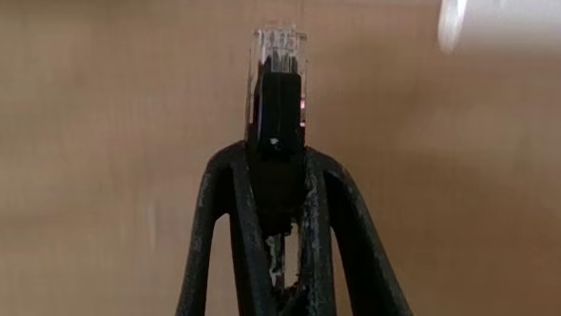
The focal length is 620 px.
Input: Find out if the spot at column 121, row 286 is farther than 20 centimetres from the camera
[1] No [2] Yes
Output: 1
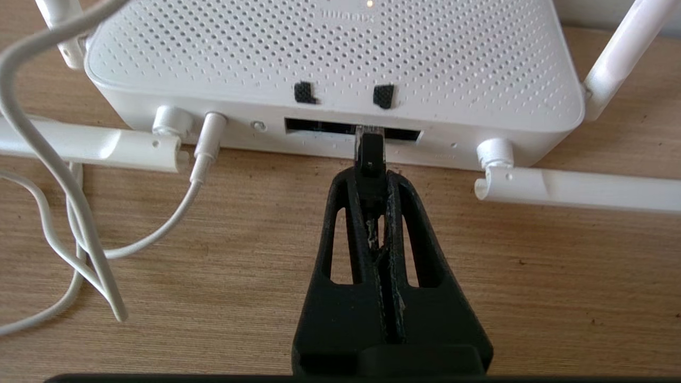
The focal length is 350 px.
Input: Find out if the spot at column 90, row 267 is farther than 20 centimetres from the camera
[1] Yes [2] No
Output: 2
